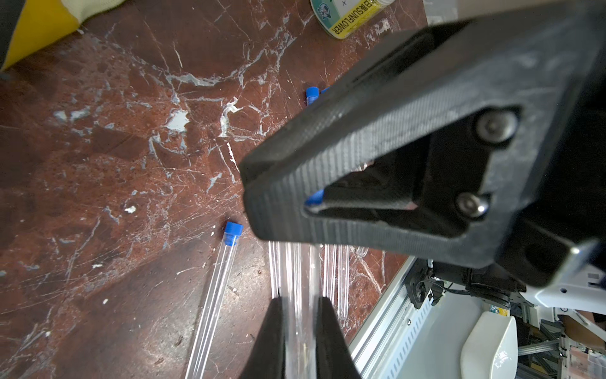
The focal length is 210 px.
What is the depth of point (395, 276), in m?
0.382
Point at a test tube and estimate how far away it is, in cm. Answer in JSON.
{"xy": [209, 316], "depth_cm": 19.9}
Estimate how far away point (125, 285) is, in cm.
16.4
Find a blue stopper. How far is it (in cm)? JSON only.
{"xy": [234, 229], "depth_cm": 20.0}
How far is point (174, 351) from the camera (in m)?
0.182
